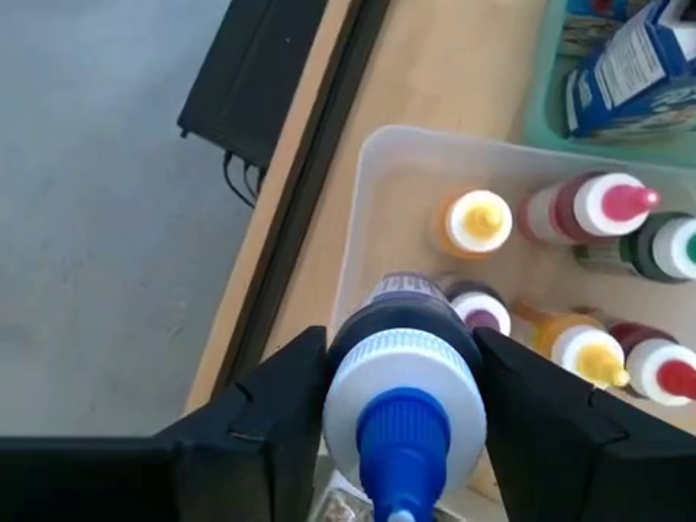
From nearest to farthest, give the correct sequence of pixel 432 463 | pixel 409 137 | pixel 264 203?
pixel 432 463 < pixel 409 137 < pixel 264 203

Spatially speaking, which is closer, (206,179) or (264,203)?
(264,203)

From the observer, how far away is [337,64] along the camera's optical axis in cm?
28.5

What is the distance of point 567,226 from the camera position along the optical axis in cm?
22.3

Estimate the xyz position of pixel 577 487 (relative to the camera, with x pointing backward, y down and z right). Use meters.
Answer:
(-0.061, 0.030, 0.031)

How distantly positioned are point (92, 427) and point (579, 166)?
1.35 metres

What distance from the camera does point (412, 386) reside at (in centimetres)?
7.9

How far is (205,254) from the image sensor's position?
1.17 m

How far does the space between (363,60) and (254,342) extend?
0.19 m

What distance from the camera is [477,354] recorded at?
9.2 centimetres

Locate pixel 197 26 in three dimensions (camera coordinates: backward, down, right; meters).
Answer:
(-1.150, -0.572, -0.367)

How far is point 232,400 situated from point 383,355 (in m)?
0.03

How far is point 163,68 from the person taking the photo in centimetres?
116.2

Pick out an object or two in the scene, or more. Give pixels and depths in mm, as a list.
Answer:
- white collar (353, 390): 80 mm

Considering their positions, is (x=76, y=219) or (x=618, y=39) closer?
(x=618, y=39)

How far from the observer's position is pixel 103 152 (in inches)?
46.65

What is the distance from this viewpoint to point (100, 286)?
1203mm

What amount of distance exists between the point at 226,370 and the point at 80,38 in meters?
1.23
